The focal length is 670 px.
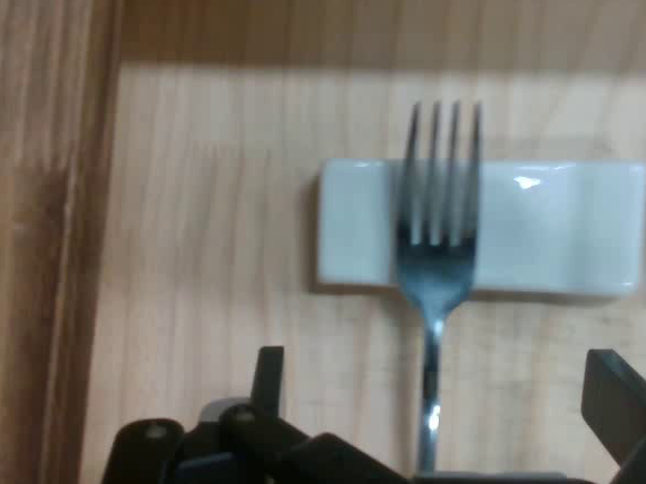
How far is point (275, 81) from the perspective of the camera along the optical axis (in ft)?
0.872

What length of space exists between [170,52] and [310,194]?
81 millimetres

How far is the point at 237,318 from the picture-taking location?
261mm

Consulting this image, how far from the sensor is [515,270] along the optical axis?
23.5cm

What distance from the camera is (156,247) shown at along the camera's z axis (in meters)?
0.267

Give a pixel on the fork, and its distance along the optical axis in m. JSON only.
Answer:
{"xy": [437, 248], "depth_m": 0.235}

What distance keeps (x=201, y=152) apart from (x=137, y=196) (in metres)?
0.031

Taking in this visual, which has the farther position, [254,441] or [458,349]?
[458,349]

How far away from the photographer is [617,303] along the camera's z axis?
0.241m

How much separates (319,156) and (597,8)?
0.115 meters

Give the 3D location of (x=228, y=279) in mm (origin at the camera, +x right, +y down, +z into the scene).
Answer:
(-37, 15, 262)

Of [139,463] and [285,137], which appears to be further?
[285,137]

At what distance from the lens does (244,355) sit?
25.9cm

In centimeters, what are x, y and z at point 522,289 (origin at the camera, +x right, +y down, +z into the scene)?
(6.9, 1.7, 23.5)

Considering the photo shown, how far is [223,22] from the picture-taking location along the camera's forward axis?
27.0 centimetres

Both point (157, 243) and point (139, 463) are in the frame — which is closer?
point (139, 463)

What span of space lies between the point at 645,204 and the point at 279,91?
5.54 inches

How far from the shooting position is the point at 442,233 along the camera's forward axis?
0.236 metres
